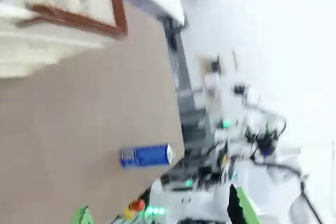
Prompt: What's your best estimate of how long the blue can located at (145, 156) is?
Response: 135 mm

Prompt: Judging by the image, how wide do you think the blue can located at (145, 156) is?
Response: 49 mm

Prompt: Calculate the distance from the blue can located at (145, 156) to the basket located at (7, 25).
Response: 470 mm

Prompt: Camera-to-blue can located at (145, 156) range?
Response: 607 mm

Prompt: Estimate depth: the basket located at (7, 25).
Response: 165 mm

